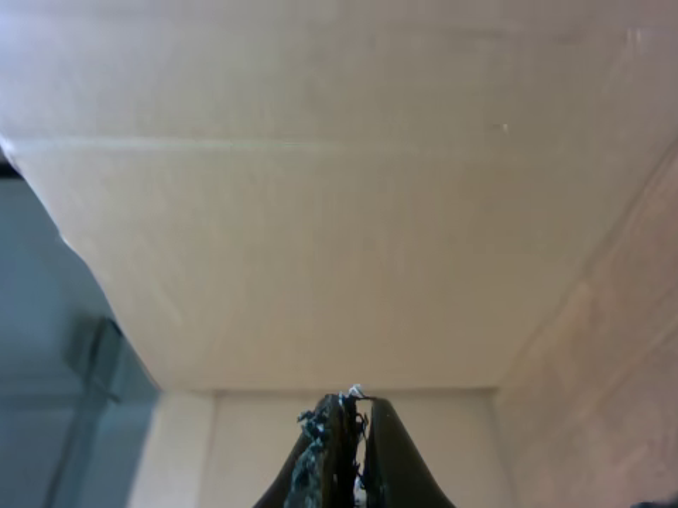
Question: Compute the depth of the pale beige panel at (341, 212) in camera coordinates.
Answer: 59.2 cm

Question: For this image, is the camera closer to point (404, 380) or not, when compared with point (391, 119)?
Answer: no

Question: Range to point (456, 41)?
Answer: 42.1 cm

